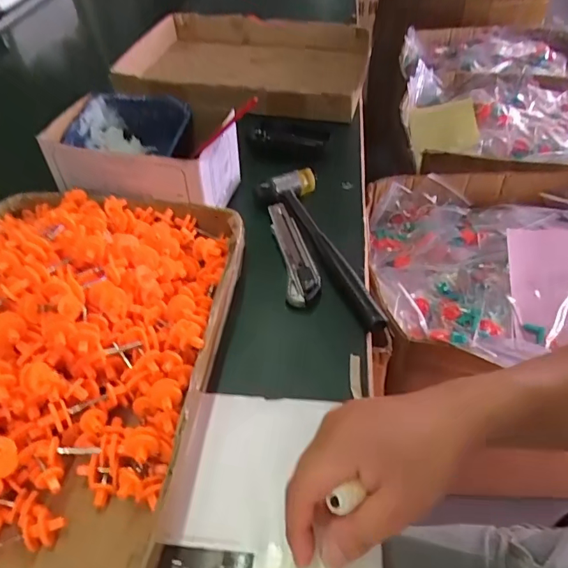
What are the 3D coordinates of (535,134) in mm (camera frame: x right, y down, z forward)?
(537, -318, 1006)

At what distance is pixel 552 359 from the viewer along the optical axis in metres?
0.340

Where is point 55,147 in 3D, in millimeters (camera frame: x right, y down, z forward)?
(-241, -144, 497)

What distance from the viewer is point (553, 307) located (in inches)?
27.63

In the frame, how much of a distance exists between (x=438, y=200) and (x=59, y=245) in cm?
75.5

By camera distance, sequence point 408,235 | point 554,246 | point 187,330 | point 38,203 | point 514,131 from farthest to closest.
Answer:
point 514,131 > point 408,235 > point 554,246 > point 38,203 > point 187,330

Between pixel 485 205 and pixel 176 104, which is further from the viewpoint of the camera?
pixel 485 205

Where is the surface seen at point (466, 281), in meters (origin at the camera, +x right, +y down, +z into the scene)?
(0.308, -0.005, 0.794)

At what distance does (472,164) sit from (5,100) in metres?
1.025

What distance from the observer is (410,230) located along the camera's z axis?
3.014ft

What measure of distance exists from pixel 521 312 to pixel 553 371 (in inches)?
16.23

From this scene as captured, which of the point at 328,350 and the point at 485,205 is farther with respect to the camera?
the point at 485,205

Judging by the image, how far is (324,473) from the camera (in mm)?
286

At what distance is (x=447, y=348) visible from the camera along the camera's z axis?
2.108 ft

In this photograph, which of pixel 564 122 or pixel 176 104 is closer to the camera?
pixel 176 104

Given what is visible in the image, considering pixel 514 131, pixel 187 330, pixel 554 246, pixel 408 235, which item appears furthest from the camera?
pixel 514 131

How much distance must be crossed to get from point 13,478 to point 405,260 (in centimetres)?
68.0

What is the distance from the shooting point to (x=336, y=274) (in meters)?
0.472

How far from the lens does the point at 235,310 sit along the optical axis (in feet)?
1.625

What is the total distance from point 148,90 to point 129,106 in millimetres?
185

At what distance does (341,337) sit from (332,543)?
0.394m

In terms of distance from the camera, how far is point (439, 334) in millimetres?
647

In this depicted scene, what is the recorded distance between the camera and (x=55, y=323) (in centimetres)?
33.4
